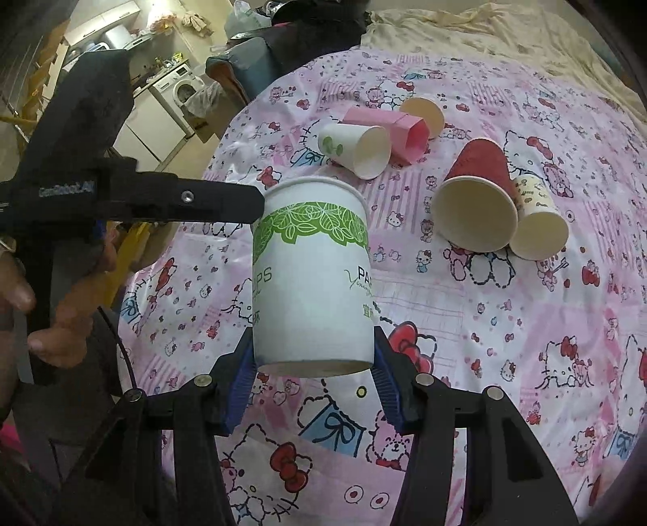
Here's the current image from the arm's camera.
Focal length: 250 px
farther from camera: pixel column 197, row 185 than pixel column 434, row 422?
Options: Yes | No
Yes
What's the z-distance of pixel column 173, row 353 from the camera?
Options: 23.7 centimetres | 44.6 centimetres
23.7 centimetres
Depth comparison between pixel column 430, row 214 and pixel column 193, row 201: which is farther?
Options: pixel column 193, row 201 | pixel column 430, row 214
pixel column 430, row 214
